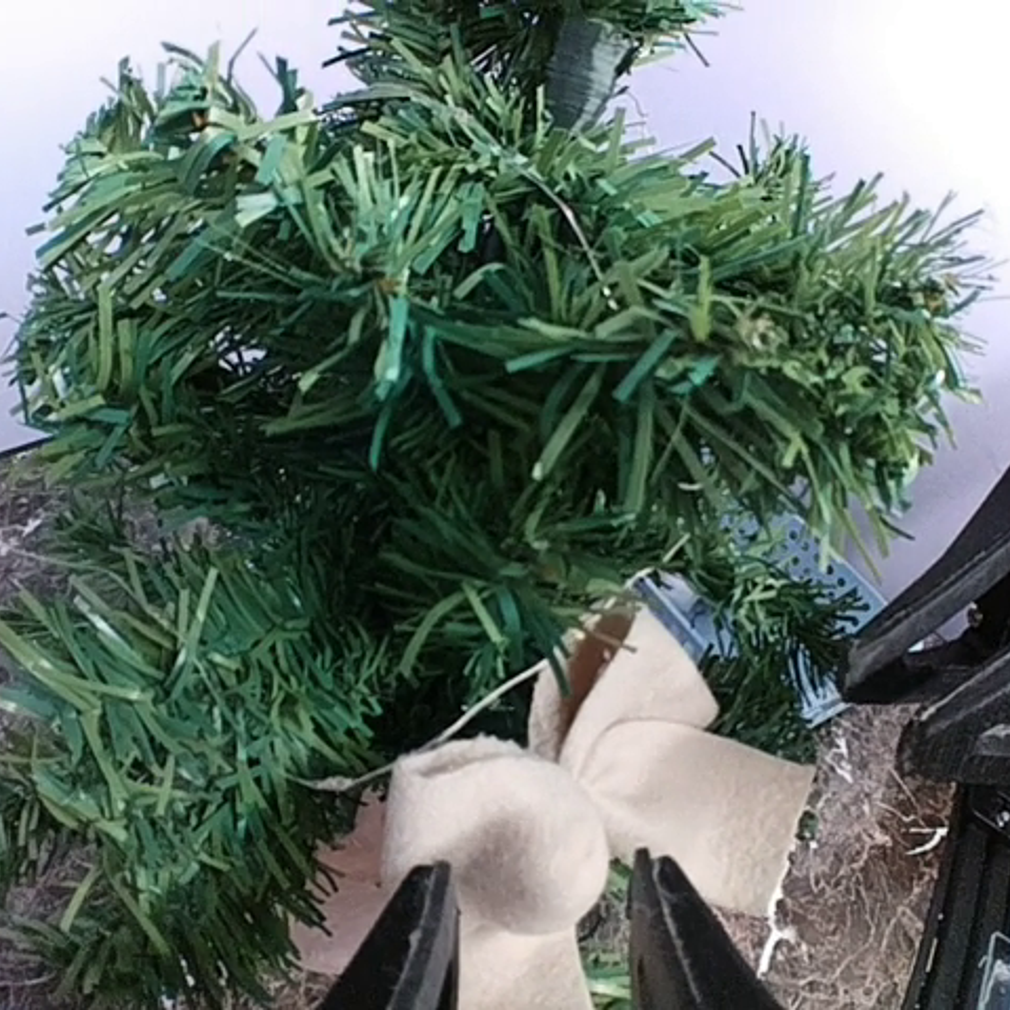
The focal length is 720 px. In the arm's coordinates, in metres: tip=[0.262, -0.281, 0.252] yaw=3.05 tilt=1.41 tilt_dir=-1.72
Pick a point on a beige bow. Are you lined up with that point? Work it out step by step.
Beige bow: pixel (621, 773)
Spot straight below the gripper: (479, 971)
Error right in the image ≈ 0.030 m
Error up in the image ≈ 0.049 m
Image right, in the arm's axes = (cos(yaw), sin(yaw)) = (cos(3.05), sin(3.05)) = (-0.996, 0.091)
Image up, in the arm's axes = (-sin(yaw), cos(yaw)) = (-0.091, -0.996)
Move = error right × image right + error up × image up = 0.030 × (-0.996, 0.091) + 0.049 × (-0.091, -0.996) = (-0.034, -0.046) m
Goal = tip + move = (0.262, -0.281) + (-0.034, -0.046) = (0.228, -0.327) m
Length of the move = √((-0.034)² + (-0.046)²) = 0.057 m
Lined up (within 0.02 m)? 0.057 ≥ 0.02, so no
